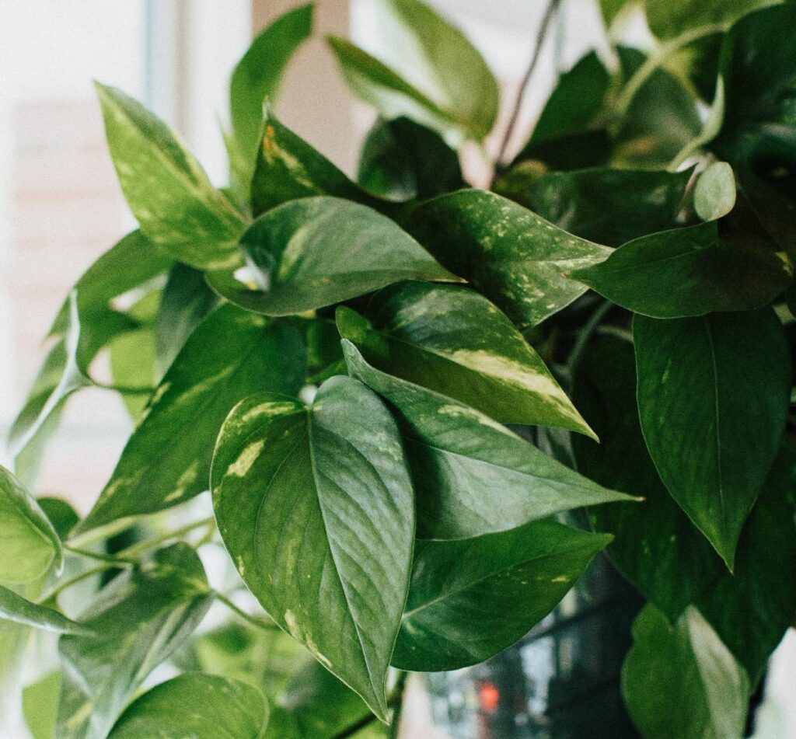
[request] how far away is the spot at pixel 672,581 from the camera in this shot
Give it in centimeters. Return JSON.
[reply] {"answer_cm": 37.8}
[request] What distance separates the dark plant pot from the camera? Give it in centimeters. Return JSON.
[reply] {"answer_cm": 47.2}
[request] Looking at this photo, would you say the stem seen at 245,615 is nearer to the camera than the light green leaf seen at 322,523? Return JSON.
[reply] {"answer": false}
